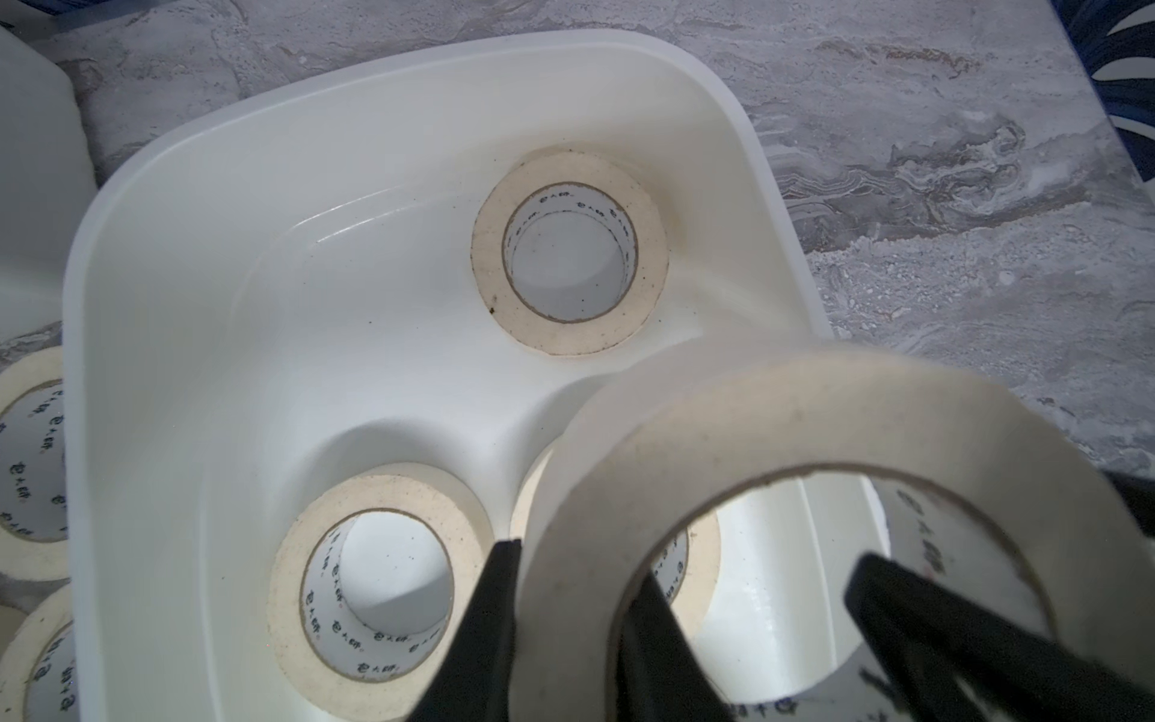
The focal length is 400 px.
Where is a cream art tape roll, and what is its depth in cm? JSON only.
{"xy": [571, 257], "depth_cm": 27.6}
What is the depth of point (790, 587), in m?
0.247
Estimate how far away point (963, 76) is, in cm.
29.6
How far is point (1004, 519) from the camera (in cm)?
6.4
